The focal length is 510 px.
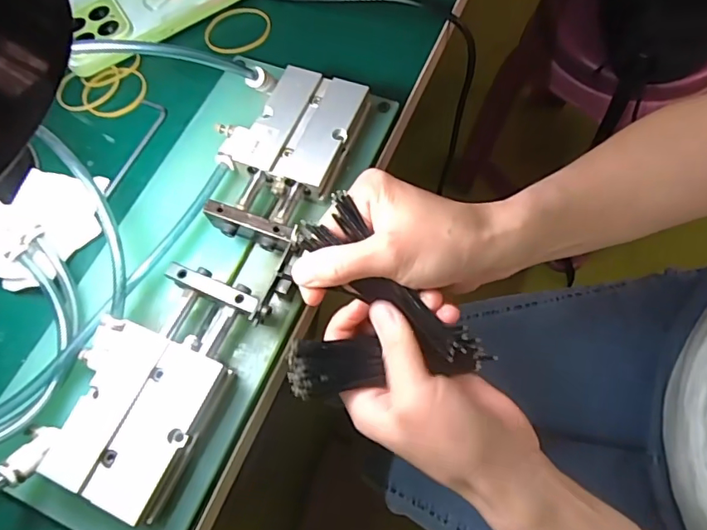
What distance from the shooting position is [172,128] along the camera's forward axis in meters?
0.340

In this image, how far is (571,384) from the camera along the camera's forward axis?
495mm

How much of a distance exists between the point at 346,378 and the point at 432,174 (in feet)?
2.920

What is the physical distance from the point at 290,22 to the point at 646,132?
0.256 metres

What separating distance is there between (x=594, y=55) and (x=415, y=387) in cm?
62.8

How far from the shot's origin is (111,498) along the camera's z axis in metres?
0.229

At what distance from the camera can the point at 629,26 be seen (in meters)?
0.680

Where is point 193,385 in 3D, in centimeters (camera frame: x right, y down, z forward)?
(-7.5, 5.6, 24.5)

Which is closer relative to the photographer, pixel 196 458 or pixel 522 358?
pixel 196 458

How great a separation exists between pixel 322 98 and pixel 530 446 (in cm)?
22.3

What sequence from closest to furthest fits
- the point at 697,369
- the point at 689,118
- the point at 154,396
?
the point at 154,396
the point at 689,118
the point at 697,369

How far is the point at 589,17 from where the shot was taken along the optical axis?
0.692 metres

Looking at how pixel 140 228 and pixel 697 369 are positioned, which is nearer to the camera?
pixel 140 228

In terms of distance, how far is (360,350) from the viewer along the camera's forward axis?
26.7 centimetres

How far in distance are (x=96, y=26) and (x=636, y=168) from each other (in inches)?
14.56

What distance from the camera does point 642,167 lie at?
29.2 cm

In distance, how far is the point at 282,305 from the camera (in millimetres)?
276

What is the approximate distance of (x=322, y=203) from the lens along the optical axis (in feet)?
0.974

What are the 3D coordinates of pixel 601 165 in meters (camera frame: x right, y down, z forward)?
(0.146, -0.059, 0.295)

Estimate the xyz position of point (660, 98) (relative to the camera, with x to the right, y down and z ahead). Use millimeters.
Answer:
(430, -232, 692)

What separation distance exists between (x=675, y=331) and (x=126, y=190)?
18.01 inches

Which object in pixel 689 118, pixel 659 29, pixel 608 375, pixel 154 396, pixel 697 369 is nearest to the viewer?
pixel 154 396
